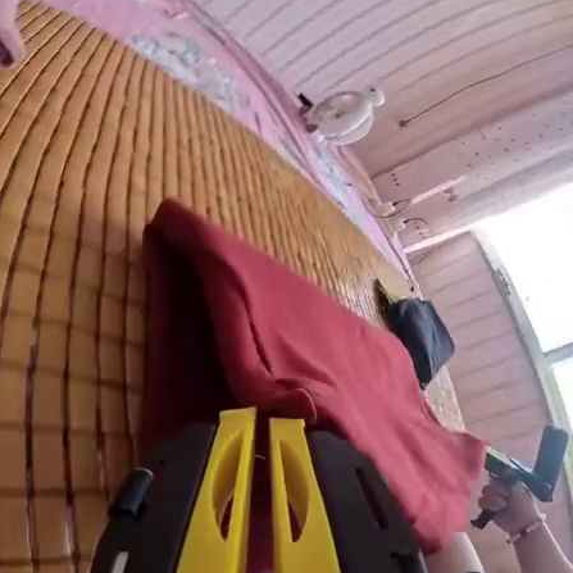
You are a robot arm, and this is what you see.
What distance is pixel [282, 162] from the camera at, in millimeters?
856 millimeters from the camera.

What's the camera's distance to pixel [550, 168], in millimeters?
It's 1698 millimeters away.

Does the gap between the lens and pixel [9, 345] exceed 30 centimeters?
no

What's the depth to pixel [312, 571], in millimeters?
56 millimeters from the camera.

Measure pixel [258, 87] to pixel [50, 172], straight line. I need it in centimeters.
My estimate is 98.9 centimeters.

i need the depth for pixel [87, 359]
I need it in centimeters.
About 22.4 centimeters from the camera.

